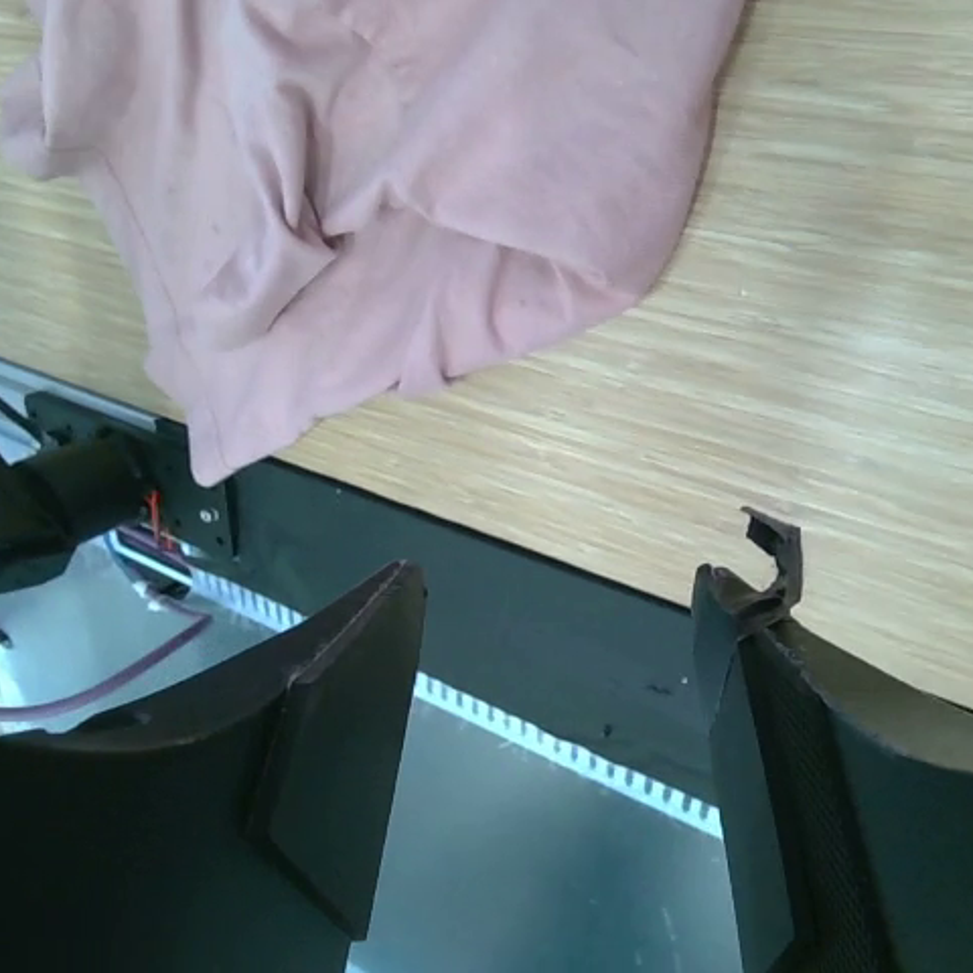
Give me the depth of the cloth at (359, 201). Reply in plain English.
Answer:
Close to 35.8 centimetres.
In the left-right direction, how far is the cloth at (359, 201) from the fingers? Reply in plain English.
Answer:
Probably 9.3 centimetres left.
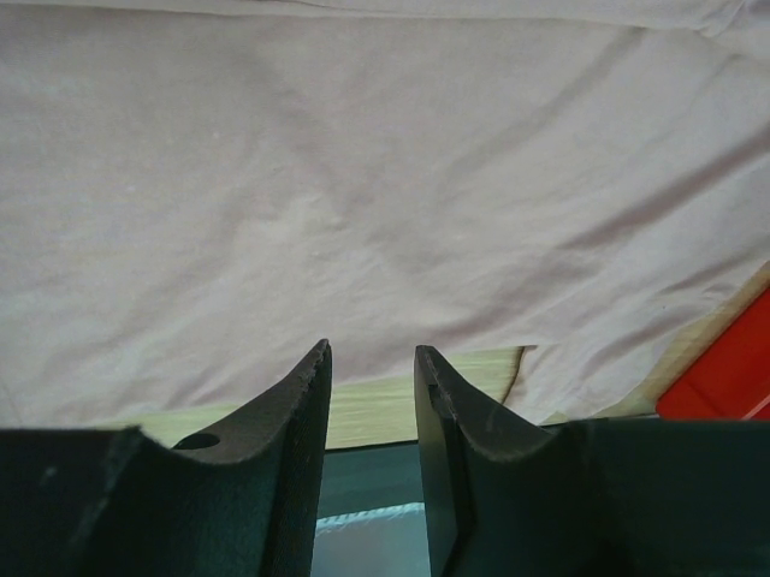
Give me the depth of the cloth at (458, 174). Reply in plain English.
Answer:
Close to 26.2 centimetres.
In the left-right direction, how far is the cloth at (458, 174) from the fingers? Reply in plain English.
Answer:
Probably 4.5 centimetres right.
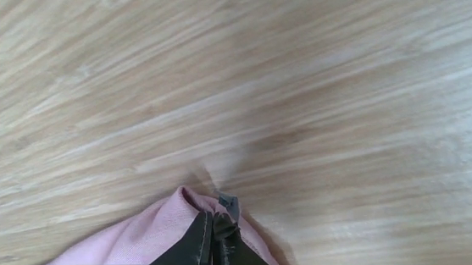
Give me the depth of the cloth at (134, 242). Reply in plain English.
Answer:
Close to 17.5 centimetres.
In the left-right direction, how far is the cloth at (134, 242) from the fingers? Reply in plain English.
Answer:
Probably 4.2 centimetres left.
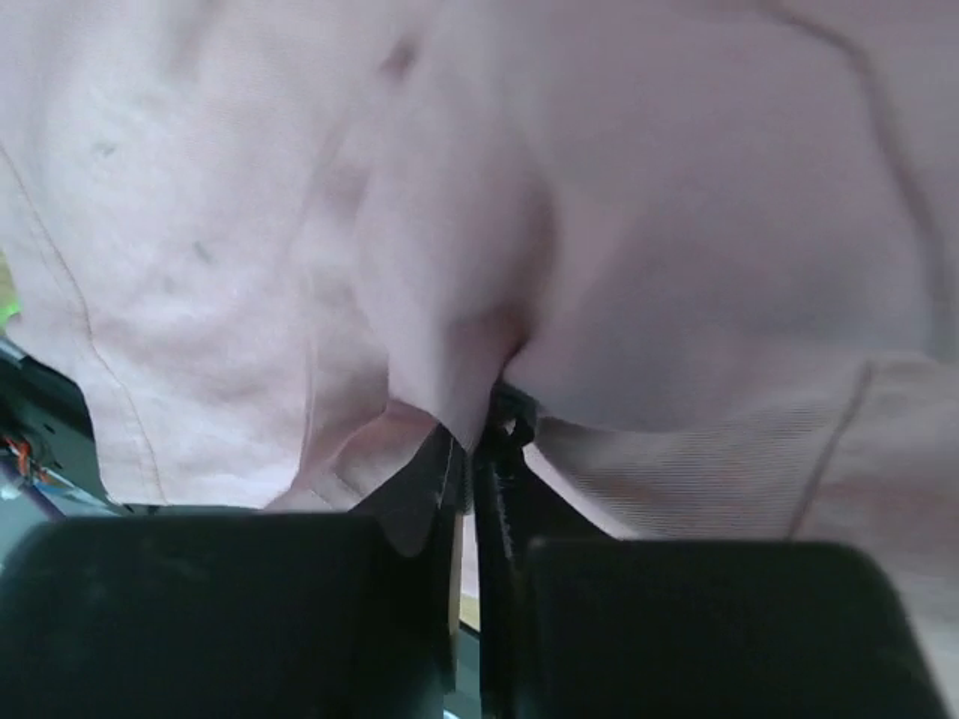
Give me the depth of the cloth at (297, 220). Reply in plain English.
Answer:
Close to 13.4 centimetres.
In the left-right direction, how far is the cloth at (297, 220) from the fingers? Reply in plain English.
Answer:
Probably 3.9 centimetres left.
